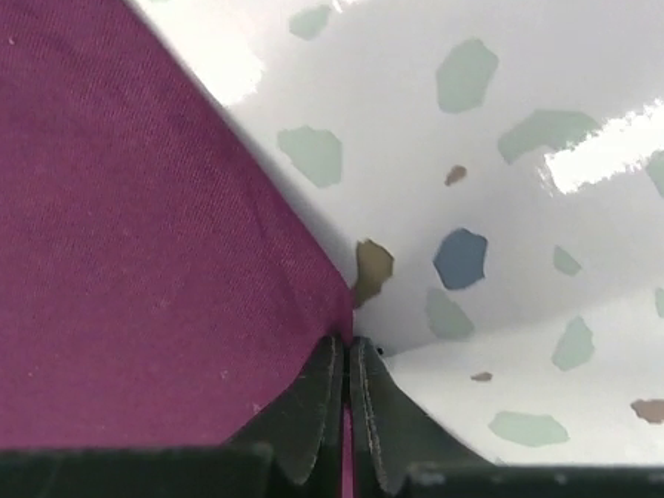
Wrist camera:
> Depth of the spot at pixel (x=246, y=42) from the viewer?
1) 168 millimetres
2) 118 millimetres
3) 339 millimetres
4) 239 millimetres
2)
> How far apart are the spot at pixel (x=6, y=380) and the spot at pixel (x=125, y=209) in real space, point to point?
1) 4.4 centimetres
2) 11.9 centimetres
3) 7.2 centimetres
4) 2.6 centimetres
3)
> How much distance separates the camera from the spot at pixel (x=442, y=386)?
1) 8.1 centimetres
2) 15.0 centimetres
2)
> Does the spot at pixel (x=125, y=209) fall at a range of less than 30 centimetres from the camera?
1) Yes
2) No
1)
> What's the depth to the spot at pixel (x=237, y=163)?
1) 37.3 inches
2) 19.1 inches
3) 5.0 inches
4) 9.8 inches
3)
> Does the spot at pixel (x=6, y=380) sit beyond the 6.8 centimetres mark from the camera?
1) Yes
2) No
1)
